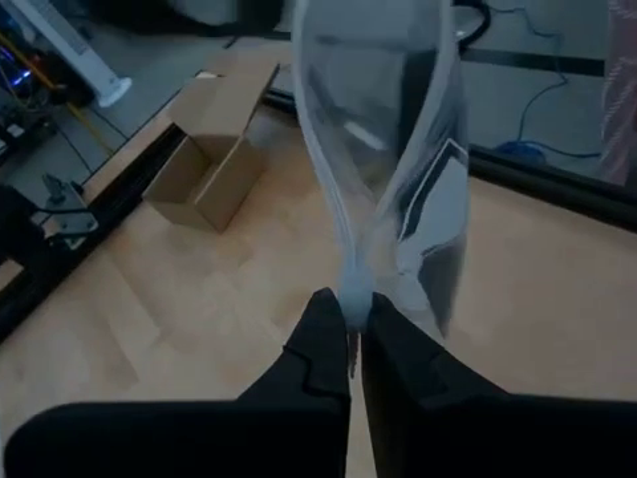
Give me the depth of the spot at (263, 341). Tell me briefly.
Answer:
381 mm, roughly.
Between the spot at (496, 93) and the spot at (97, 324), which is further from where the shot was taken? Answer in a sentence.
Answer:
The spot at (496, 93), it's more distant.
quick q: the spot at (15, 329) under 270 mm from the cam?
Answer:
nope
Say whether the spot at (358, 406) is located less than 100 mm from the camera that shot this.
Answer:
nope
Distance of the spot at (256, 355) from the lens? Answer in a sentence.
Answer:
That's 376 mm.
